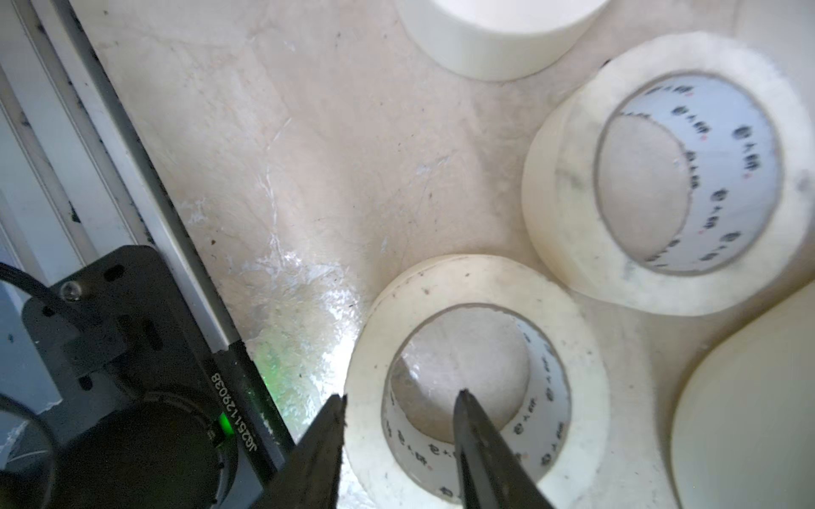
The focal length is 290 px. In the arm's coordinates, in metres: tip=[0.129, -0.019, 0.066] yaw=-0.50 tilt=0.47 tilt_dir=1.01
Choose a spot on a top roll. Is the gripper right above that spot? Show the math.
Top roll: pixel (490, 39)
Where the gripper would land: (401, 347)
Error right in the image ≈ 0.039 m
Error up in the image ≈ 0.137 m
Image right, in the arm's axes = (cos(yaw), sin(yaw)) = (cos(-0.50), sin(-0.50)) = (0.878, -0.479)
Image up, in the arm's axes = (-sin(yaw), cos(yaw)) = (0.479, 0.878)
Move = error right × image right + error up × image up = 0.039 × (0.878, -0.479) + 0.137 × (0.479, 0.878) = (0.100, 0.102) m
New position = tip + move = (0.129, -0.019) + (0.100, 0.102) = (0.229, 0.083) m
Length of the move = √(0.100² + 0.102²) = 0.143 m
Lined up (within 0.02 m)? 0.143 ≥ 0.02, so no
